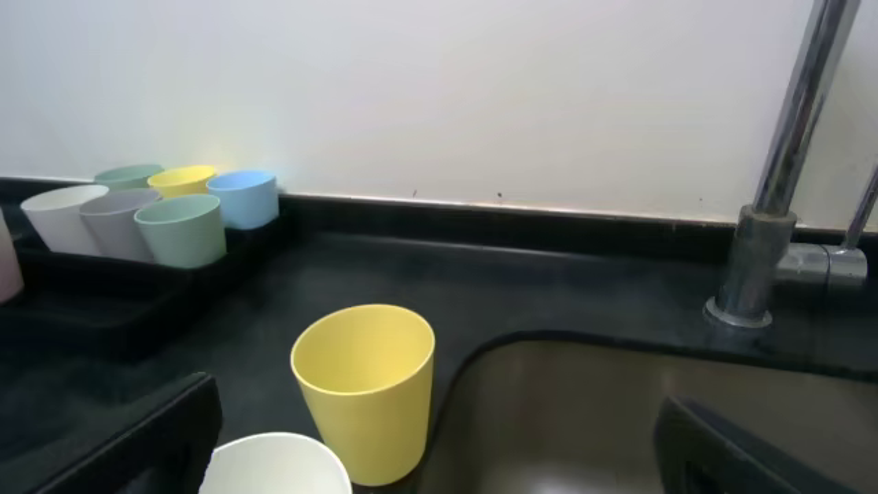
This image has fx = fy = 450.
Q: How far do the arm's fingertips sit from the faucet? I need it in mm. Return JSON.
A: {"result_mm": 373}
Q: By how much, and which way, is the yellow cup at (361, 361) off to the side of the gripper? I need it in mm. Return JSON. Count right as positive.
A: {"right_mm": -60}
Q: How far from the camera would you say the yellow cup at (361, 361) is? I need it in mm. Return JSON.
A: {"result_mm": 292}
